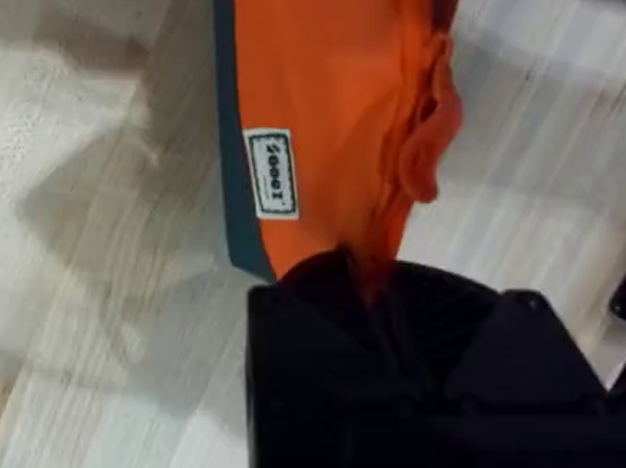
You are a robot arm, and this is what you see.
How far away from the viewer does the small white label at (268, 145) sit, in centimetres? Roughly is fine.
about 20 cm
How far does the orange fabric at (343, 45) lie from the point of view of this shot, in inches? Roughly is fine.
about 7 in
